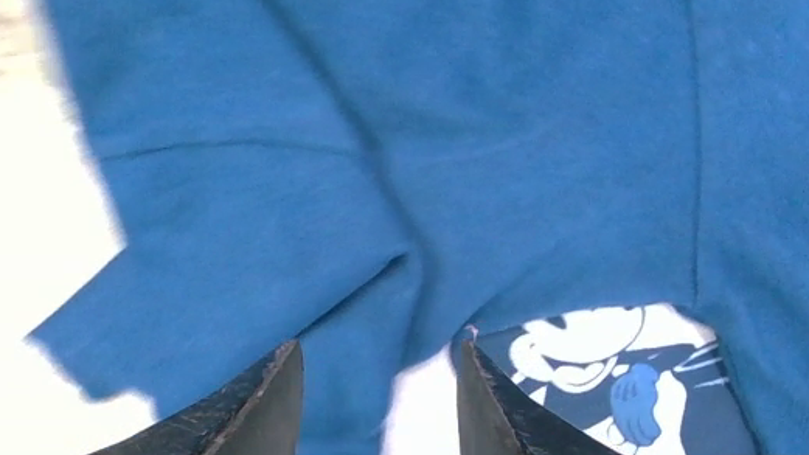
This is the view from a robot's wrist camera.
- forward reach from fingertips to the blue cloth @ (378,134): 9.1 cm.
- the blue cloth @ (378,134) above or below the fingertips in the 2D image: Above.
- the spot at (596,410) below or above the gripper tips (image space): Below.
